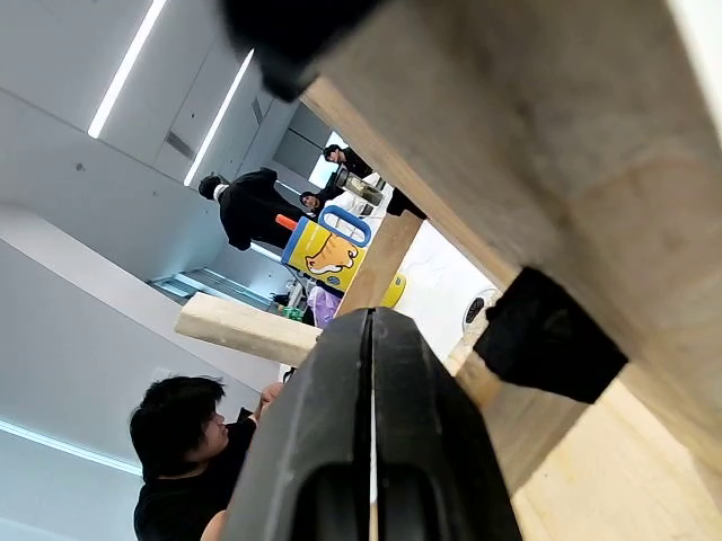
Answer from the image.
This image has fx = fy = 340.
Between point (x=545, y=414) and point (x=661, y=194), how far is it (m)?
0.055 meters
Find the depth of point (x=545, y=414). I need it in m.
0.080 meters
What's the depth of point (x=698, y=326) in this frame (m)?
0.061 meters
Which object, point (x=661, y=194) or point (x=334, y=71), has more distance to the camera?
point (x=334, y=71)
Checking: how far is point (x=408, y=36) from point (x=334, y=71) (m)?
0.021 meters
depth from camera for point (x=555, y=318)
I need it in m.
0.063 meters
